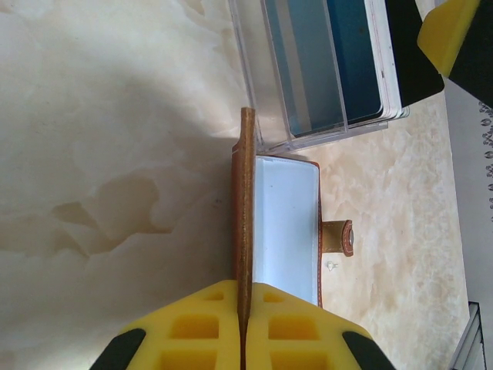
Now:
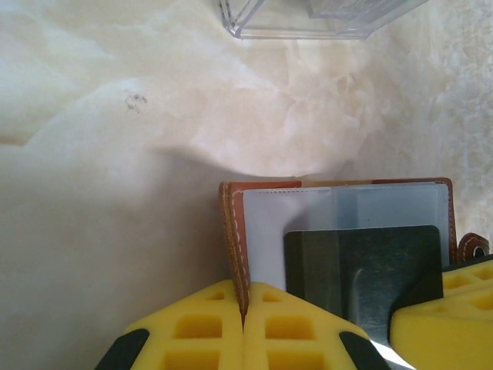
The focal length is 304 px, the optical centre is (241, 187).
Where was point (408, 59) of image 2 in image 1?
[367, 147]
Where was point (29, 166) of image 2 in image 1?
[172, 244]
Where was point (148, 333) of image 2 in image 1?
on the gripper
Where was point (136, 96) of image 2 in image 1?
[217, 200]
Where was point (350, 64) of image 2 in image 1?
[329, 158]
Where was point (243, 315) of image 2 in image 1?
on the gripper
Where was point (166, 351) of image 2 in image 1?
on the gripper
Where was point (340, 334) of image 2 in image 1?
on the gripper
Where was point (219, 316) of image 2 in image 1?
on the gripper
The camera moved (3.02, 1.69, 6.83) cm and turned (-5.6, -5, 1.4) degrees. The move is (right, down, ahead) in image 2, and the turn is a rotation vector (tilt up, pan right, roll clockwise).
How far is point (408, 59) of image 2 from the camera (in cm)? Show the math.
Match in image 1: (367, 147)
Lens distortion: small
Without the rotation = (367, 147) rotated by (5.6, 5, -1.4) degrees = (401, 110)
Shift in y = 110 - 59 = 51 px
Pixels from centre = 110 - 187 = -77 px
Depth = (focal length × move down - pixels from centre × move ahead) / shift = (304 × 1.69 - (-77) × 6.83) / 51 = (513.76 - (-525.91)) / 51 = 1039.67 / 51 = 20.4 cm
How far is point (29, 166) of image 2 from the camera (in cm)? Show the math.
Match in image 1: (172, 244)
Lens distortion: small
Without the rotation = (172, 244) rotated by (5.6, 5, -1.4) degrees = (201, 214)
Shift in x = 201 - 29 = 172 px
Pixels from centre = 201 - 241 = -40 px
Depth = (focal length × move right - pixels from centre × move ahead) / shift = (304 × 3.02 - (-40) × 6.83) / 172 = (918.08 - (-273.2)) / 172 = 1191.28 / 172 = 6.9 cm
